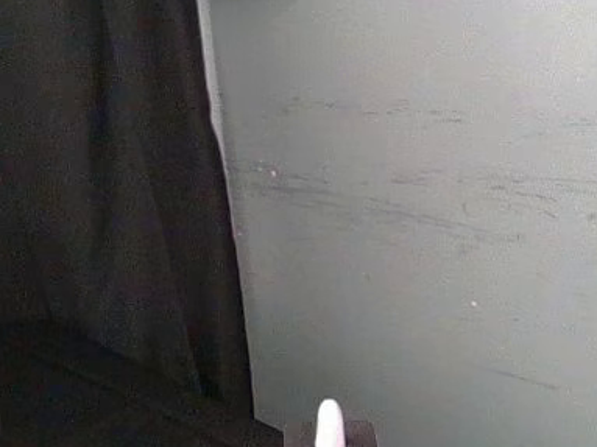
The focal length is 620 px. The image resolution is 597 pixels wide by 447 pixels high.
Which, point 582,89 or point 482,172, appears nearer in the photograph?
point 582,89

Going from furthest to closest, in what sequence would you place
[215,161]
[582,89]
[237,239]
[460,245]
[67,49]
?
[237,239] > [215,161] > [67,49] > [460,245] > [582,89]

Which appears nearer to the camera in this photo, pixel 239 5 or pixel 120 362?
pixel 120 362

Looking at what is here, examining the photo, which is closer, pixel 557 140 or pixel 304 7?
pixel 557 140

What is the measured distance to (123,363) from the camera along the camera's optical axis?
0.78 meters

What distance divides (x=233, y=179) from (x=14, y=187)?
12.95 inches

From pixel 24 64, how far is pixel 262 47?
13.06 inches

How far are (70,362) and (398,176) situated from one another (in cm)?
49.4

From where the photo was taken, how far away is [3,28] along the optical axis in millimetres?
802

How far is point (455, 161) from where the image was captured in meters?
0.75

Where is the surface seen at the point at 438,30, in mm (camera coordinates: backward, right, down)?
(-715, 164, -226)

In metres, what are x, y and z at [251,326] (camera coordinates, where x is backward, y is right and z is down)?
(-1.080, -0.082, 0.180)

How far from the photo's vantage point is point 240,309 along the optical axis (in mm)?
1056

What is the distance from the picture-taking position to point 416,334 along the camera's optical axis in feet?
2.85

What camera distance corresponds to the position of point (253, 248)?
102.3 cm

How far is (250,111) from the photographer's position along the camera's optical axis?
0.93 m

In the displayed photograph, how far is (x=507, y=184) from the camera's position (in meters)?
0.72

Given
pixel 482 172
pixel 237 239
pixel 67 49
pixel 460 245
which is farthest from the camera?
pixel 237 239

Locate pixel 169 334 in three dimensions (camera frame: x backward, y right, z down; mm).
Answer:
(-1047, -221, 189)

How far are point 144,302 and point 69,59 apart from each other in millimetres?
404

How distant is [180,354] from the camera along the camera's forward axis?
1.06 m

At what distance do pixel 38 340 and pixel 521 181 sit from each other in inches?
26.68

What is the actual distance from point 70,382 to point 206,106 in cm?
44.9
